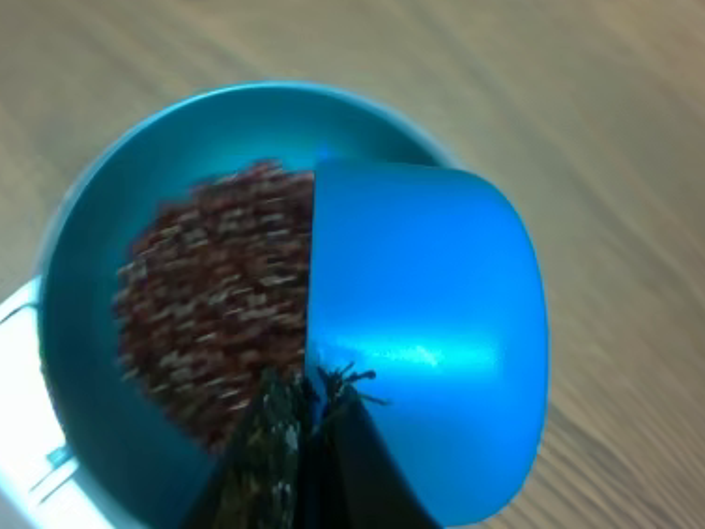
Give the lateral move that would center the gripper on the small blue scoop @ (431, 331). Right 2.0 cm.
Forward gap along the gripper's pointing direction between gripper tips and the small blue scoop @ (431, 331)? About 1.7 cm.
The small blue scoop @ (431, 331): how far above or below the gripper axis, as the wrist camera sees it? Up 0.3 cm.
